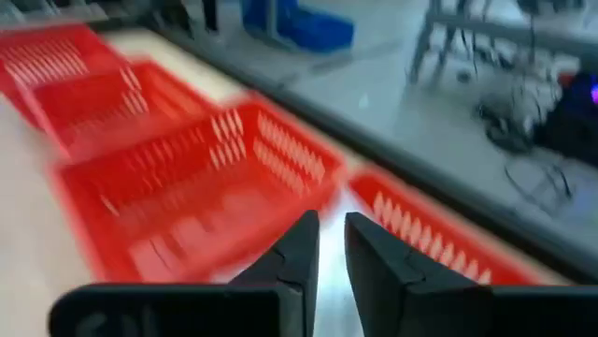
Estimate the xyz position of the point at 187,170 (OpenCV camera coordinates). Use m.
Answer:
(-0.094, 0.001, 0.249)

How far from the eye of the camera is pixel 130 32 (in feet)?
1.78

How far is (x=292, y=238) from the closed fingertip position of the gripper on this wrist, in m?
0.03

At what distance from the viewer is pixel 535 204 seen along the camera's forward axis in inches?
58.54

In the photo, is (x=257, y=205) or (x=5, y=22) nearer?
(x=257, y=205)

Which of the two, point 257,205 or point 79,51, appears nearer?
point 257,205

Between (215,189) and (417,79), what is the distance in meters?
2.67

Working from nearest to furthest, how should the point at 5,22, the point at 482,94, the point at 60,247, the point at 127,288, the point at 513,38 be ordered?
the point at 127,288, the point at 60,247, the point at 5,22, the point at 513,38, the point at 482,94

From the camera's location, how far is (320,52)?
9.486 ft

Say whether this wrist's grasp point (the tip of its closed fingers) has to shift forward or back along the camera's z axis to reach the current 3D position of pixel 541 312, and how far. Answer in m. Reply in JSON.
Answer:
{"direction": "back", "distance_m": 0.075}

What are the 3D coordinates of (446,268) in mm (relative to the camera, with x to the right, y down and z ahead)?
(31, 21, 64)

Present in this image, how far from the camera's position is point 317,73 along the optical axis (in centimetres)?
253.5

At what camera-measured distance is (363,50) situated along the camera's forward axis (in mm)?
3039

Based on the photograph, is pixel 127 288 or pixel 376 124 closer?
pixel 127 288

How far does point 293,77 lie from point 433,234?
2.42 m

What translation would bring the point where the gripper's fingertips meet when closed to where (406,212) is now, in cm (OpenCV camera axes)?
(5.4, 0.8, 7.6)

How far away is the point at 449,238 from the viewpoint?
172 mm

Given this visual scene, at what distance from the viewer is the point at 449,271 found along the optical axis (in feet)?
0.20

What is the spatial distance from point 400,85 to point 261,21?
159.3cm

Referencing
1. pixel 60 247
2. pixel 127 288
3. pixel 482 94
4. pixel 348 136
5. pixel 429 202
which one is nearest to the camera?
pixel 127 288

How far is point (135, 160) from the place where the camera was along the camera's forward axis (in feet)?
0.70

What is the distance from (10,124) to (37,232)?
0.17 metres

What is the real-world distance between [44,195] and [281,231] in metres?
0.21

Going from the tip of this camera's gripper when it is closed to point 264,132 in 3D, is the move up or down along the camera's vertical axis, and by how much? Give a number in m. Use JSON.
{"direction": "up", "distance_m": 0.051}

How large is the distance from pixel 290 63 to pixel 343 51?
622 millimetres

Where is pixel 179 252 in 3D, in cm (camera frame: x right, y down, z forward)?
(-8.3, 5.7, 20.5)

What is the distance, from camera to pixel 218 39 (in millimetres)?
3019
